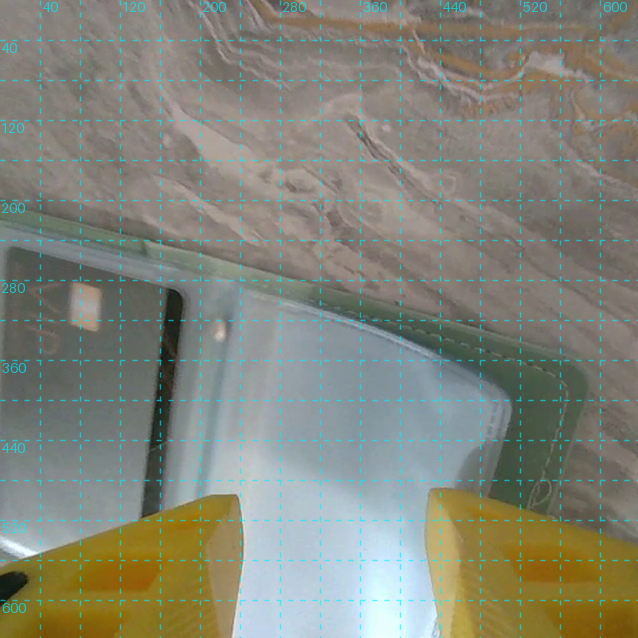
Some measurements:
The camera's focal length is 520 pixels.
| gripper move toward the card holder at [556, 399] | Right 0.04 m / up 0.01 m / forward 0.02 m |
